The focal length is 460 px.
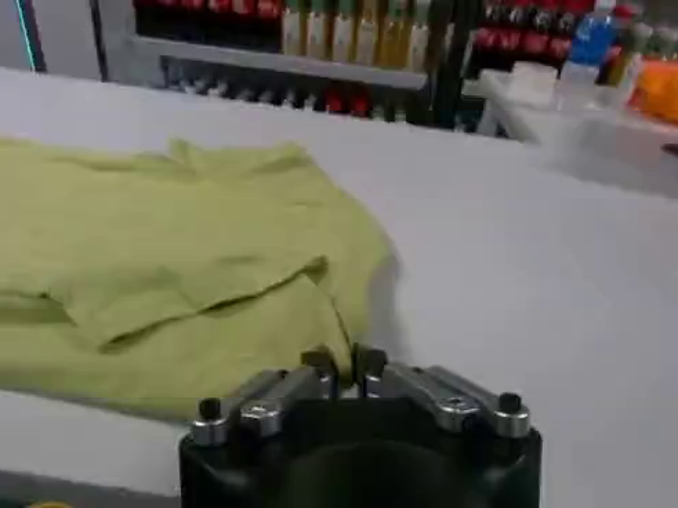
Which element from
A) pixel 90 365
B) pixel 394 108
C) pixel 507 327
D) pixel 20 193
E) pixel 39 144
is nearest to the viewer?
pixel 90 365

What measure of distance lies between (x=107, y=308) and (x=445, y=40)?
1.17 meters

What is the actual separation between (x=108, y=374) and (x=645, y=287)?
42.3 cm

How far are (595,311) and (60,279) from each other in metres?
0.39

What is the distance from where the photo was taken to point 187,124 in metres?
0.59

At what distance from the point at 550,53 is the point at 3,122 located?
1318 millimetres

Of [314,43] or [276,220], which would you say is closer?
[276,220]

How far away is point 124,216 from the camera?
390 millimetres

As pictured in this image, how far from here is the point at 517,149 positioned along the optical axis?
672 mm

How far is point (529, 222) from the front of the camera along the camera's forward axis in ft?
1.56

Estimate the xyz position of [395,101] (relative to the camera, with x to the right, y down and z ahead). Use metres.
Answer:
(0.187, -0.506, 1.531)

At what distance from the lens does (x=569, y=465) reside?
0.24 meters

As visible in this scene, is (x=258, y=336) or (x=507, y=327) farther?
(x=507, y=327)

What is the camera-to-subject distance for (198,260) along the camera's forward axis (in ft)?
1.12

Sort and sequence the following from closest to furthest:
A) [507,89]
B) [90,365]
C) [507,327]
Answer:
[90,365], [507,327], [507,89]

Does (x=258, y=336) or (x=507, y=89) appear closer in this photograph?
(x=258, y=336)

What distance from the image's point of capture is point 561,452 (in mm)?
246

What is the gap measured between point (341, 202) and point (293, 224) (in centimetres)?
6.1

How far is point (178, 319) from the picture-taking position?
294 mm

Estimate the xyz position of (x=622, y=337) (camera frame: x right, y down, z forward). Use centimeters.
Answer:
(20.8, 6.2, 33.6)

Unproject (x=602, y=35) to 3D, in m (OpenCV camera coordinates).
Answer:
(0.470, -0.389, 0.820)

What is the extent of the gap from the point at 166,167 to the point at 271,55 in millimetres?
969

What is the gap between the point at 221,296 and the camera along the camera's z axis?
1.020 ft
